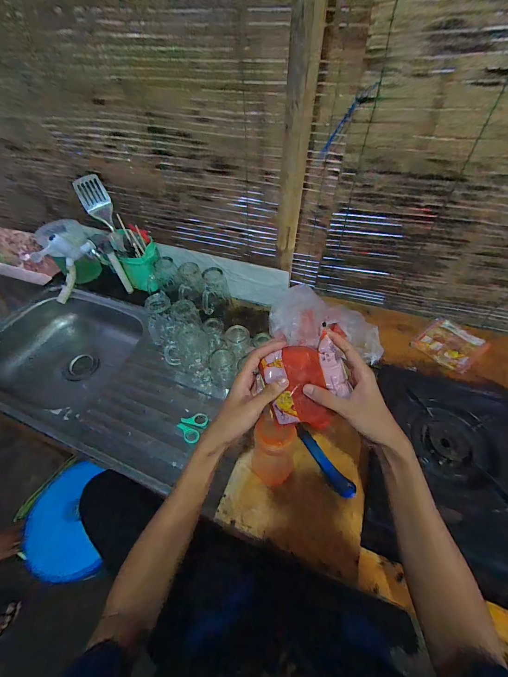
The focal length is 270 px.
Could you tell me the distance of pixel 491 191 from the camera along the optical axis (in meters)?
0.553

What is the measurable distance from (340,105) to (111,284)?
2.993ft

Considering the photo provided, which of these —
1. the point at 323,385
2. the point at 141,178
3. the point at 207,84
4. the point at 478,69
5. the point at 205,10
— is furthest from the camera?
the point at 141,178

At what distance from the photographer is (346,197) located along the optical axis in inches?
25.47

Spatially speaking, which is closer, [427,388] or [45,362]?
[427,388]

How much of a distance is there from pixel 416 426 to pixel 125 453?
639mm

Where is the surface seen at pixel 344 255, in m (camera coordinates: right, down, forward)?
(0.251, -0.230, 0.754)

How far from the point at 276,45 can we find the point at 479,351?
0.812 metres

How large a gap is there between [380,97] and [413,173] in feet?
0.522

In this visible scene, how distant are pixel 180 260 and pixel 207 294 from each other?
5.92 inches

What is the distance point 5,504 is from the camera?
1.293m

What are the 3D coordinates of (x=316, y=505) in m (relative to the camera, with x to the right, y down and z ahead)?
(0.115, 0.308, 0.500)

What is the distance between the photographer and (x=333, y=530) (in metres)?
0.476

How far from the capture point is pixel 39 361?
3.118ft

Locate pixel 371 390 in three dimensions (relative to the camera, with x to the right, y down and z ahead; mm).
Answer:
(149, 66, 348)

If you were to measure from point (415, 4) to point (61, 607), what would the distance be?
6.901ft

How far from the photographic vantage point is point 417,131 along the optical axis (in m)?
0.524

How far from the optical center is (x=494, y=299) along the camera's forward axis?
0.732 metres

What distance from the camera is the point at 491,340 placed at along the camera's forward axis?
2.328 feet

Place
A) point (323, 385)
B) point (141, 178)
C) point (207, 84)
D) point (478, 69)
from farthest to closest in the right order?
point (141, 178) → point (207, 84) → point (478, 69) → point (323, 385)

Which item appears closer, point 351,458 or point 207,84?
point 351,458

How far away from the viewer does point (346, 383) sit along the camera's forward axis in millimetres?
367
